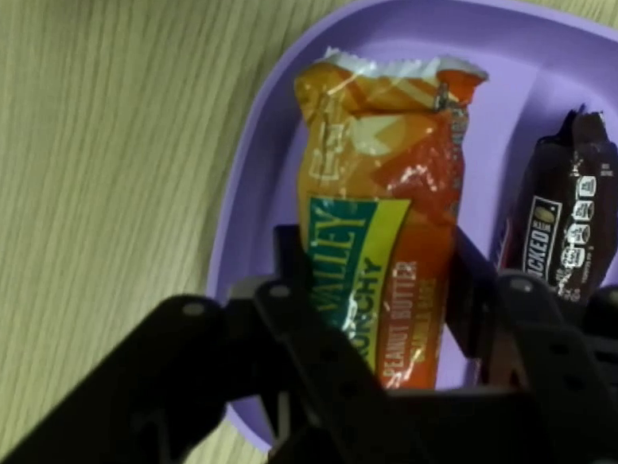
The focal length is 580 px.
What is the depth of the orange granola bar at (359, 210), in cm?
14.4
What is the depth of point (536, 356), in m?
0.09
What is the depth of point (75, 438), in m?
0.08
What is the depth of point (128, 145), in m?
0.22
